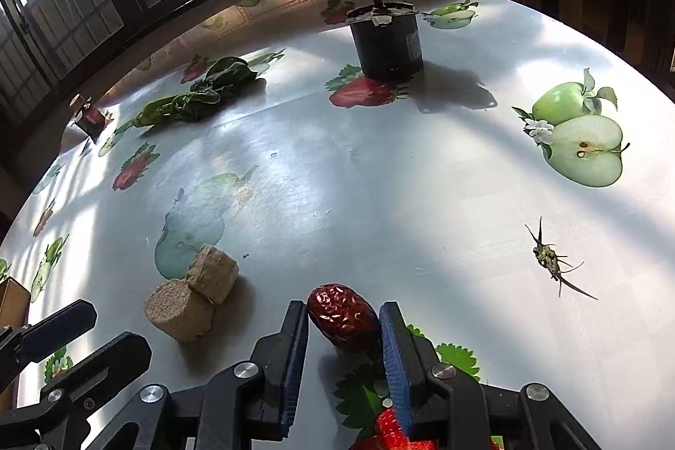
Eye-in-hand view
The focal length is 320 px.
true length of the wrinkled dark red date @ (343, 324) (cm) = 3.1
